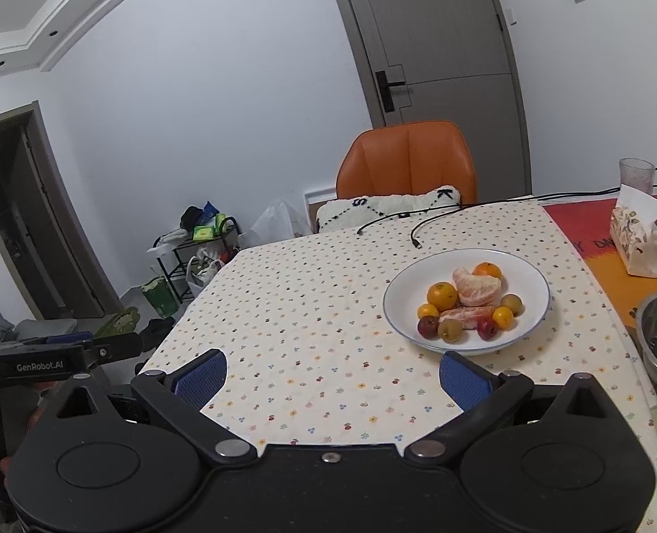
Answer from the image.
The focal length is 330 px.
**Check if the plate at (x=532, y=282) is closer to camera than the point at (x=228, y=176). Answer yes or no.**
yes

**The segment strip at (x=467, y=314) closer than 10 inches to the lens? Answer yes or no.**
no

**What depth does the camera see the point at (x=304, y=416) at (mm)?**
The camera is 329 millimetres from the point at (x=304, y=416).

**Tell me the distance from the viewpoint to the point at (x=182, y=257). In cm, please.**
The depth is 228.8 centimetres.

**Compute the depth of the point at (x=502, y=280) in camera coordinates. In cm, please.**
About 40.9 centimetres from the camera.

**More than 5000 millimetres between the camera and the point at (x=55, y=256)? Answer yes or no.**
no

